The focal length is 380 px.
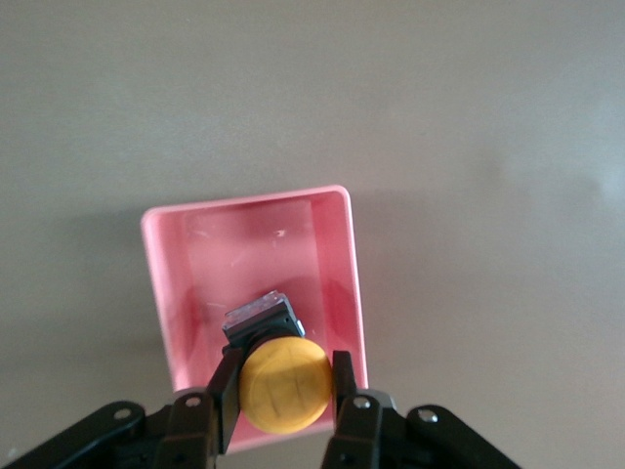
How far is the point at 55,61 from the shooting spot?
231 mm

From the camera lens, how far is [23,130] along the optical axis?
233mm

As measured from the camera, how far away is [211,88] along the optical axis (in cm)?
25.1

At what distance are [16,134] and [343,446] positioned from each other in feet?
0.870

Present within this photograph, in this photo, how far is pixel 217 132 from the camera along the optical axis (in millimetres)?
256

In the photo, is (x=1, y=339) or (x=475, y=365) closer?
(x=1, y=339)

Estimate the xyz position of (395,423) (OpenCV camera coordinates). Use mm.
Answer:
(24, 56, 113)

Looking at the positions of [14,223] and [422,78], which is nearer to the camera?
[14,223]

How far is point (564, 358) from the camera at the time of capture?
0.345 metres

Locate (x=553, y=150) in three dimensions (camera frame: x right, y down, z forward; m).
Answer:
(0.198, -0.071, 0.311)

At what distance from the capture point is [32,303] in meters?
0.248

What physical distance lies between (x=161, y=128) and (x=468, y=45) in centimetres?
23.1

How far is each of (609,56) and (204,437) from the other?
0.398 metres

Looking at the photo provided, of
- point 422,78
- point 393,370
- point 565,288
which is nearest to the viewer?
point 422,78

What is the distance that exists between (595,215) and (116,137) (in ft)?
1.270

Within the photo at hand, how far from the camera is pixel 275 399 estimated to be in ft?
0.479

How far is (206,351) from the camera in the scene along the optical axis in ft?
0.901

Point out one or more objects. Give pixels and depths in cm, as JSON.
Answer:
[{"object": "yellow button", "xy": [283, 384], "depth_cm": 14.7}, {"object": "pink bin", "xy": [195, 254], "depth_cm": 26.4}]
